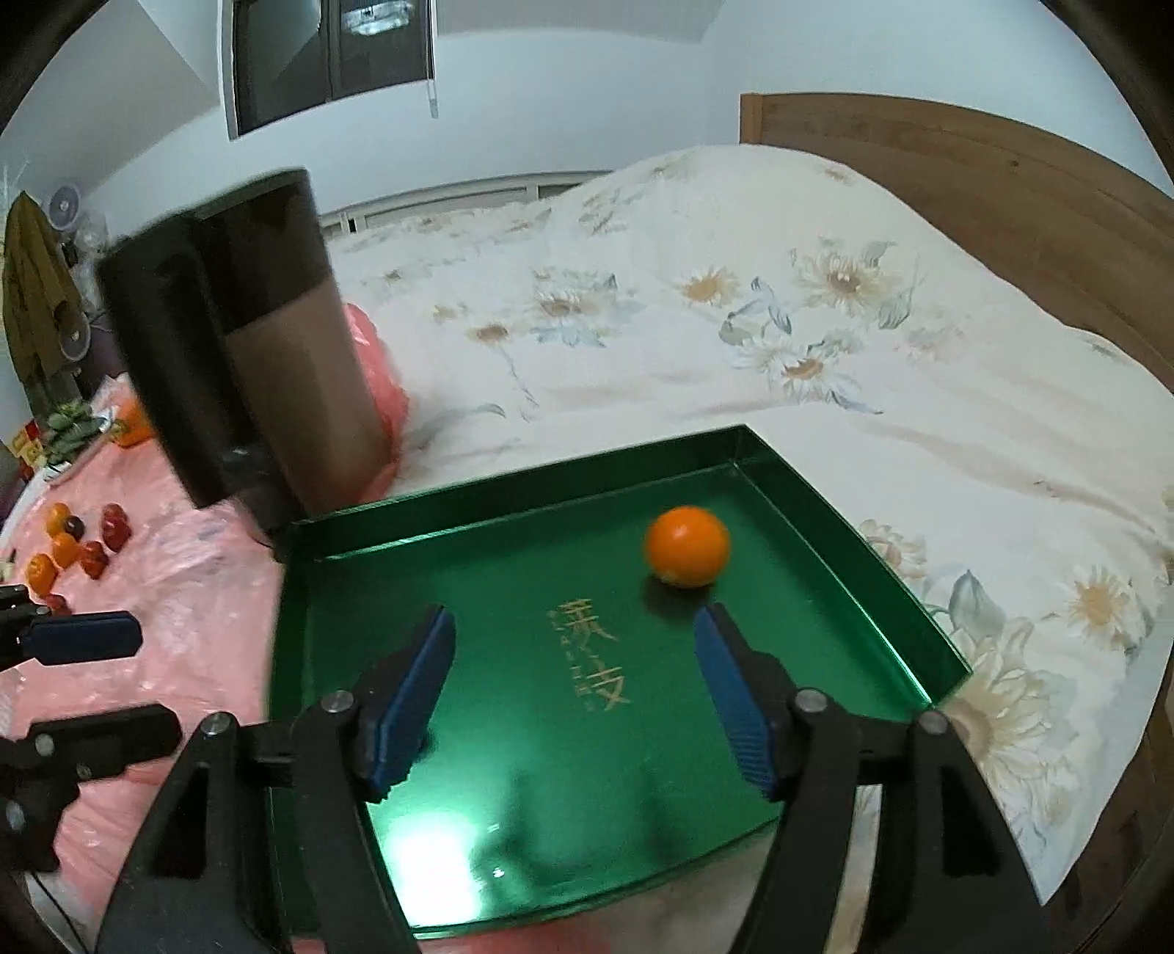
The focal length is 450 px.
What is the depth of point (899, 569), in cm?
21.4
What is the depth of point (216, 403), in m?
0.19
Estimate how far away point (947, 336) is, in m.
0.36
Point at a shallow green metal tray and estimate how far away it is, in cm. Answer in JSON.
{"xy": [810, 579], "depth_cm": 22.6}
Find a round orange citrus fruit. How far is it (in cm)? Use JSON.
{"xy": [688, 545], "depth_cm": 20.7}
